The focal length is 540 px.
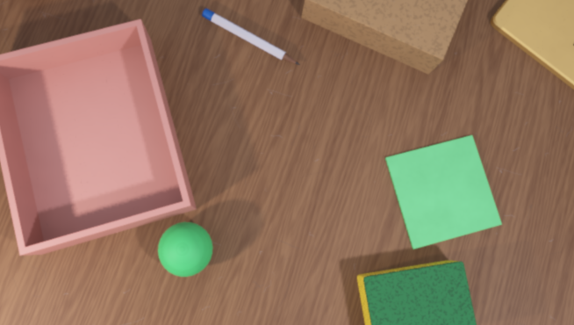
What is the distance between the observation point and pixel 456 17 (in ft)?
1.98

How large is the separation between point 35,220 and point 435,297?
1.423ft

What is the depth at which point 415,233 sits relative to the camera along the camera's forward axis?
612mm

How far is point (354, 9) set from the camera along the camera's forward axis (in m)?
0.60

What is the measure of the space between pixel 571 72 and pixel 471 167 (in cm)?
17.2

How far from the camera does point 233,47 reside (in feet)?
2.09

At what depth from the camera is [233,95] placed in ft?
2.06

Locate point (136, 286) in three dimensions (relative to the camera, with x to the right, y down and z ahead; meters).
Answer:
(-0.164, 0.135, 0.588)

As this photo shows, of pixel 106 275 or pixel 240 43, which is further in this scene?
pixel 240 43

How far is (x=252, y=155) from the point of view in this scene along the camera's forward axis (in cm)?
61.8

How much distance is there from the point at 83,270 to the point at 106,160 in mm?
122

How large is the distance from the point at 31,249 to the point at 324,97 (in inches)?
13.96

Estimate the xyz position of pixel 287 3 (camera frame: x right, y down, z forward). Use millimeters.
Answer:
(1, -194, 649)

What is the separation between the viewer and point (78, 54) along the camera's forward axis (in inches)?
23.75

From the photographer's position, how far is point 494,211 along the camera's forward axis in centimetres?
62.1

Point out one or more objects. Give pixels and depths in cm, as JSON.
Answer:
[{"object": "tile", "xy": [442, 191], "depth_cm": 62.1}, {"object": "sponge", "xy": [416, 302], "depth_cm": 56.3}, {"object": "bin", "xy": [85, 138], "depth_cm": 60.6}, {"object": "pencil", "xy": [247, 36], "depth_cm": 62.9}]

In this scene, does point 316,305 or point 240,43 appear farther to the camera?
point 240,43
